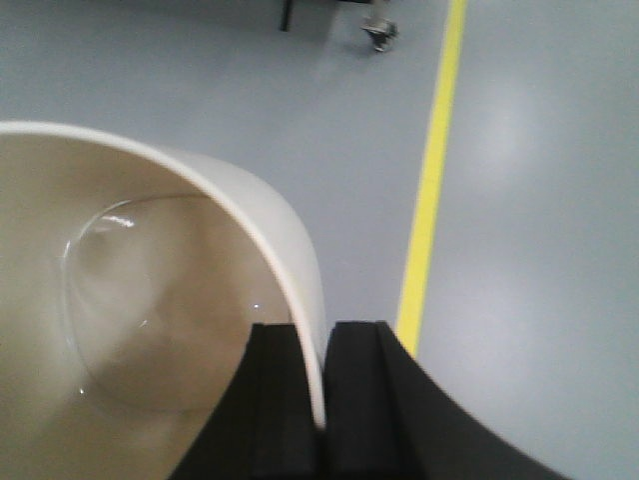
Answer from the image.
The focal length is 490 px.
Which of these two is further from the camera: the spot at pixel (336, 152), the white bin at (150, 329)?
spot at pixel (336, 152)
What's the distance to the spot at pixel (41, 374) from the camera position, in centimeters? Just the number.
18.1
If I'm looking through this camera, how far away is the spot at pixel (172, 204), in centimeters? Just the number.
18.6
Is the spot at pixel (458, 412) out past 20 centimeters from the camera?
no
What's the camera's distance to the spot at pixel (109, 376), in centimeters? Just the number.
19.4
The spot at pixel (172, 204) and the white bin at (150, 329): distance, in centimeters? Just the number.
5.2
